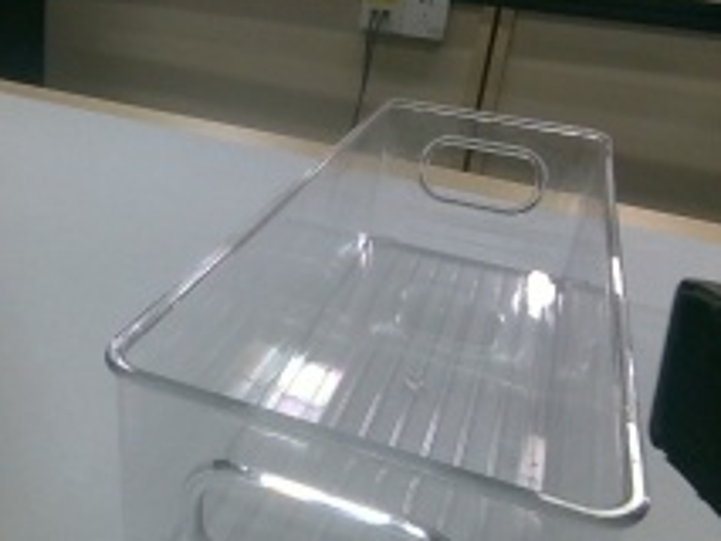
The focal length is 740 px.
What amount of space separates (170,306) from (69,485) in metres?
0.081

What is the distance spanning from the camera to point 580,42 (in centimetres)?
146.1

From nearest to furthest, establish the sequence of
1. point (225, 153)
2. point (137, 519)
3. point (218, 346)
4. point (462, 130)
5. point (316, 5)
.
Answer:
point (137, 519)
point (218, 346)
point (462, 130)
point (225, 153)
point (316, 5)

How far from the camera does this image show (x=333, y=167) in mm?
275

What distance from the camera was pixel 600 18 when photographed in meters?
1.422

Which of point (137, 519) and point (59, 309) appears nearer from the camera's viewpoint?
point (137, 519)

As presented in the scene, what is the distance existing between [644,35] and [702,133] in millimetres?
213

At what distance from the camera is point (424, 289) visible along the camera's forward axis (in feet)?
1.128

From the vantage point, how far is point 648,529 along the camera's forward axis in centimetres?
23.4

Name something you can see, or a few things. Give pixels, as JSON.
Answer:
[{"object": "clear plastic bin", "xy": [374, 339]}]

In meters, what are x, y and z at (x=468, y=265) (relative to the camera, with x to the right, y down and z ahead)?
(0.050, -0.003, 0.370)

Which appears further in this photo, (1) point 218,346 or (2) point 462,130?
(2) point 462,130

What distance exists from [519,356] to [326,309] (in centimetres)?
7.8

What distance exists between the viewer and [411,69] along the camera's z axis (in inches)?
60.56

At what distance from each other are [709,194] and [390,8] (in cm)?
70.1

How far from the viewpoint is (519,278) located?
36.4cm

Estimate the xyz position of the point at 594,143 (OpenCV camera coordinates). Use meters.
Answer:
(0.099, -0.055, 0.340)

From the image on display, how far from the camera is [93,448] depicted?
22.0 cm
